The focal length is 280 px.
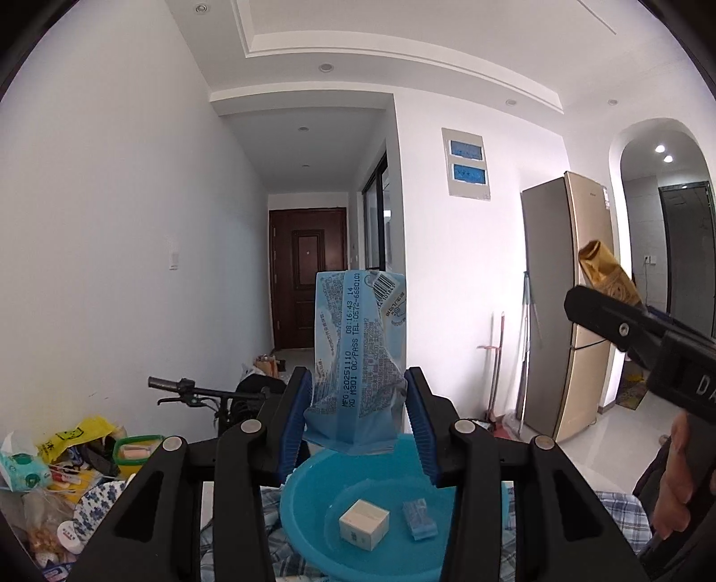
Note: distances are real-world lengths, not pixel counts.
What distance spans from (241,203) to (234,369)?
1606 millimetres

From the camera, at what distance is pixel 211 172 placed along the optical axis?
1596mm

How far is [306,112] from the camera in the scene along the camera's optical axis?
1757 mm

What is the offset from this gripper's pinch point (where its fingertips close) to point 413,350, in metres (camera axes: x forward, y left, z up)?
(1.514, -0.342, -0.261)

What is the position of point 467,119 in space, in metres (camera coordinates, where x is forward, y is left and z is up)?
(1.547, -0.796, 1.316)

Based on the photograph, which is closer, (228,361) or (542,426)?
(542,426)

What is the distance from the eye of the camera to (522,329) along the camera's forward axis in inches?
68.60

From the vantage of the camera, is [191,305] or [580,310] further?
[191,305]

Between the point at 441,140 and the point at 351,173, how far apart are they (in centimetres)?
199.4

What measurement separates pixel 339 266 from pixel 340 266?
0.014 meters

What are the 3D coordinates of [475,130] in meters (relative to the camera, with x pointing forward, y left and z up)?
(1.561, -0.842, 1.228)

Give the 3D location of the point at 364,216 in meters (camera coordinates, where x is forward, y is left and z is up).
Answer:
(3.265, -0.092, 1.047)

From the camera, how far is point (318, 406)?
3.80 inches

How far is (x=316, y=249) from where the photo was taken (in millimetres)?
4201

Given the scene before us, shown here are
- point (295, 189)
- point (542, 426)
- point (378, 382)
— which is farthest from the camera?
point (295, 189)

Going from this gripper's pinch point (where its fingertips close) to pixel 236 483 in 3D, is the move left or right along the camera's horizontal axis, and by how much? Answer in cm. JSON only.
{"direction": "left", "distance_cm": 2.8}

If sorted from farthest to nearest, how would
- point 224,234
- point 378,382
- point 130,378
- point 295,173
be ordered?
point 295,173 > point 224,234 > point 130,378 > point 378,382

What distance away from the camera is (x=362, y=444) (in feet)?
0.308

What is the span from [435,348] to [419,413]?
1.664 m

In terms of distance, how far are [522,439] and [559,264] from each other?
1.205 m

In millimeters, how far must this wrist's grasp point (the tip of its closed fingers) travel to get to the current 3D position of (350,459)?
425

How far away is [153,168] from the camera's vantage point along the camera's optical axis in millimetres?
861

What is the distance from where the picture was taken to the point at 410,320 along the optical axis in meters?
1.622

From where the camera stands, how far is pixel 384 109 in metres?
1.723

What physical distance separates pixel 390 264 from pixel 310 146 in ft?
4.804

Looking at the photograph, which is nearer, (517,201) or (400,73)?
(400,73)

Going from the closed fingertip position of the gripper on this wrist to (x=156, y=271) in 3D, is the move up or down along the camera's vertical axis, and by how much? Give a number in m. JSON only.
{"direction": "up", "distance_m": 0.177}
